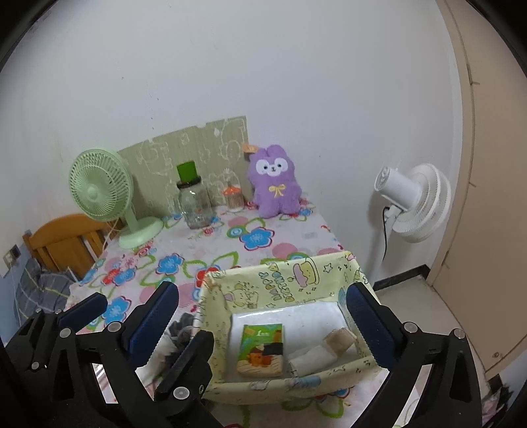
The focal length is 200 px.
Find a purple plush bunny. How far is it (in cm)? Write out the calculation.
Position in the image: (271, 171)
Edges: (253, 185), (294, 176)
Apparent size = √((294 - 253)² + (185 - 176)²) = 42 px
Real size ≈ 11.9 cm
Distance = focal length · real size / apparent size = 200 · 11.9 / 42 = 56.7 cm
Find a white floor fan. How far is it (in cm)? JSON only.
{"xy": [420, 198], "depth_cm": 50.8}
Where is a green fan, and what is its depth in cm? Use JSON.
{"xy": [101, 183], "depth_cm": 38.3}
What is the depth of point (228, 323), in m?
0.27
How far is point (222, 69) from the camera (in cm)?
47.3
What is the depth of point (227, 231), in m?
0.53
